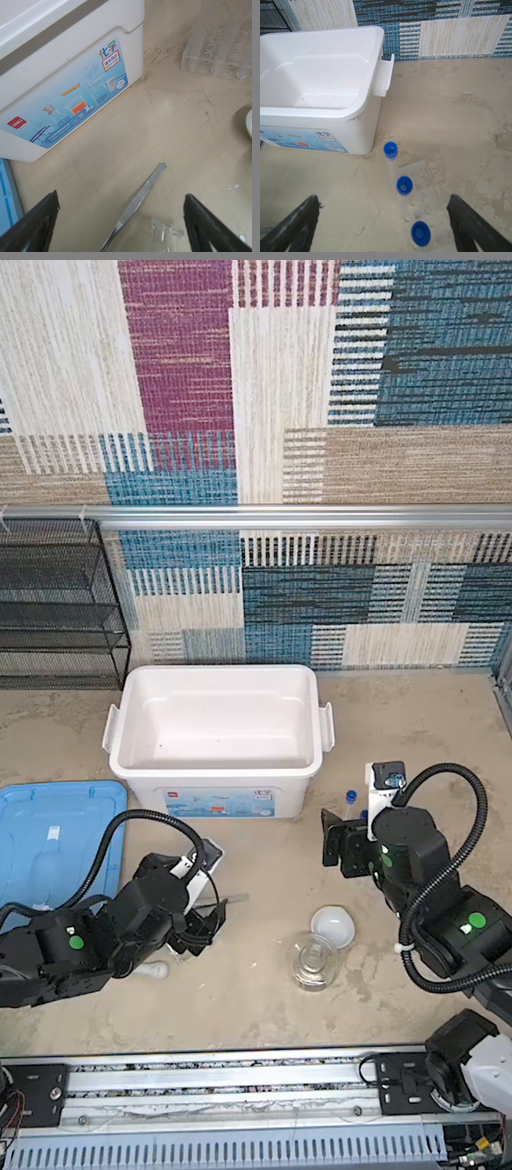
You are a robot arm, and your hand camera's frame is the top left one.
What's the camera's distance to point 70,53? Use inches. 6.0 inches
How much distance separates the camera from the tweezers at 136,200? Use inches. 7.7 inches
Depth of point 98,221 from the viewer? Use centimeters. 19.5 centimeters
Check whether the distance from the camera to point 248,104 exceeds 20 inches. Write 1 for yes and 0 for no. 0
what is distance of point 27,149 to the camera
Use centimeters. 21.4 centimeters
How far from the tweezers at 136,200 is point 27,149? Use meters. 0.178 meters
